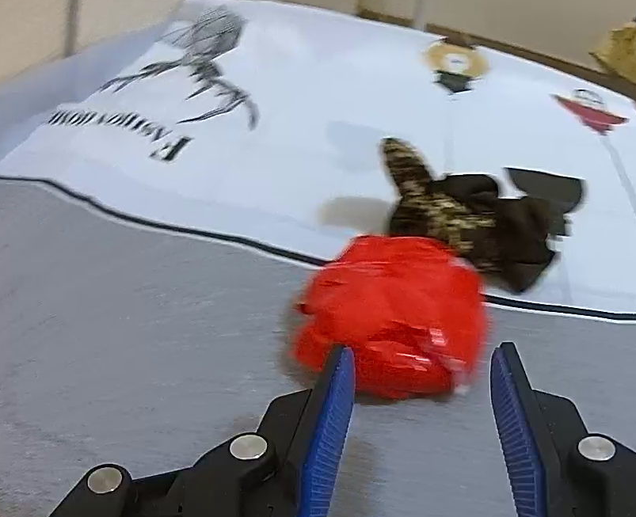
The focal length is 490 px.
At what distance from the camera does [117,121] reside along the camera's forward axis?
1.002 ft

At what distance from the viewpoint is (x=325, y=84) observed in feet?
1.213

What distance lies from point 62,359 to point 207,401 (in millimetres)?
66

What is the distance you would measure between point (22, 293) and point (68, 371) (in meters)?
0.053

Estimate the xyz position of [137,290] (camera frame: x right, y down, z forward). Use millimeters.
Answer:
(-82, 14, 209)

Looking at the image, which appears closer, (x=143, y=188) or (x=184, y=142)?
(x=143, y=188)

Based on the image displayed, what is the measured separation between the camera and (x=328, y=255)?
234 mm

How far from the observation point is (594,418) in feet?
0.559

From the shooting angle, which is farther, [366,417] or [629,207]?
[629,207]

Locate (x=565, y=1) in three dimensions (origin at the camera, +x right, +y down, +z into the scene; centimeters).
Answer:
(71.7, -78.8, 119.6)

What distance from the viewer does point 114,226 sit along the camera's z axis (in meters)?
0.237

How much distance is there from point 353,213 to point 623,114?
1.032 feet

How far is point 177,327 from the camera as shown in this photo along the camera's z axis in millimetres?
197

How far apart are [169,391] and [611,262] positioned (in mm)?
236

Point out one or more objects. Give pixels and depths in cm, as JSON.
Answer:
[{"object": "dark patterned crumpled cloth", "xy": [472, 217], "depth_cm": 22.0}, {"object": "cloth-covered table", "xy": [68, 351], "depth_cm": 18.2}, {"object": "crumpled red plastic wrapper", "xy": [397, 324], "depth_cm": 16.8}]

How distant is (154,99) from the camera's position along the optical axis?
0.331m

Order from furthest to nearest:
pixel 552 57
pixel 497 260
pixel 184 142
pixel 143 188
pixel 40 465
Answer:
pixel 552 57 → pixel 184 142 → pixel 143 188 → pixel 497 260 → pixel 40 465

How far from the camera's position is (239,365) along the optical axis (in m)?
0.187
